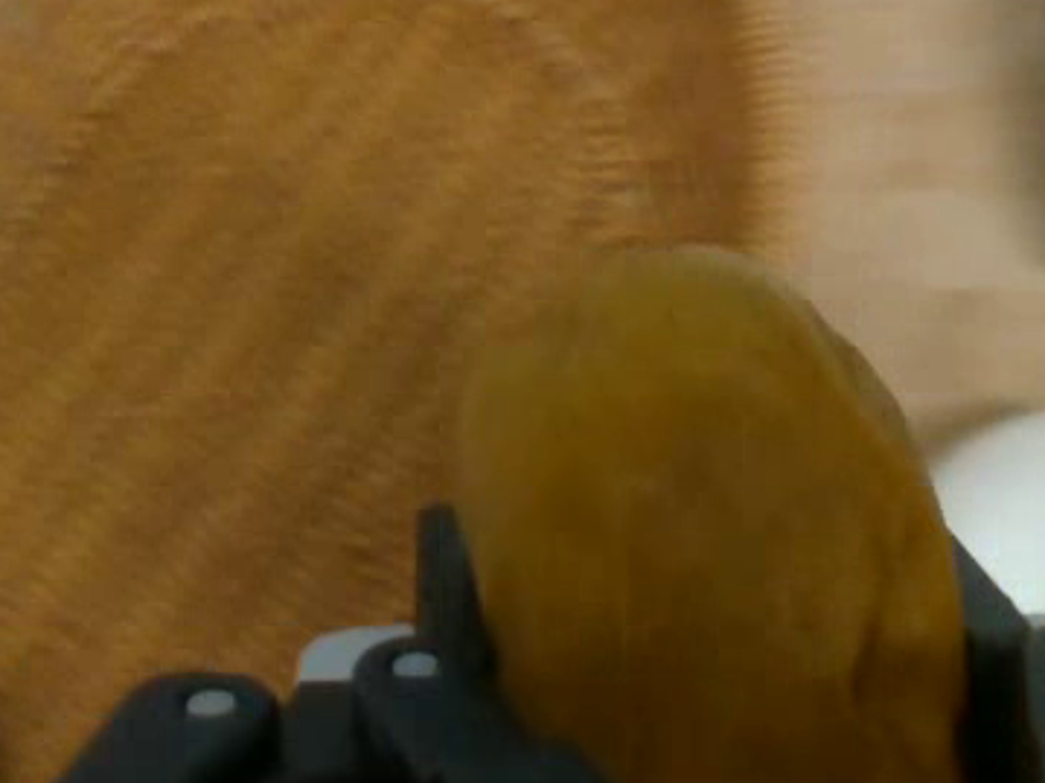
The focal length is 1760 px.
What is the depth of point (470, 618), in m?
0.155
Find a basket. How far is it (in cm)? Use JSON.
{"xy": [27, 342], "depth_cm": 47.8}
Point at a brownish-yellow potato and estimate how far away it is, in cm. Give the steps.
Pixel: (700, 510)
Edges: (478, 579), (946, 543)
Apparent span = √((946 - 478)² + (579 - 543)²) = 469 px
Physical span ≈ 4.2 cm
Depth = focal length · physical span / apparent span = 1760 · 4.2 / 469 = 15.8 cm
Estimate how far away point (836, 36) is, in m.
0.428
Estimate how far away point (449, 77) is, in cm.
45.4
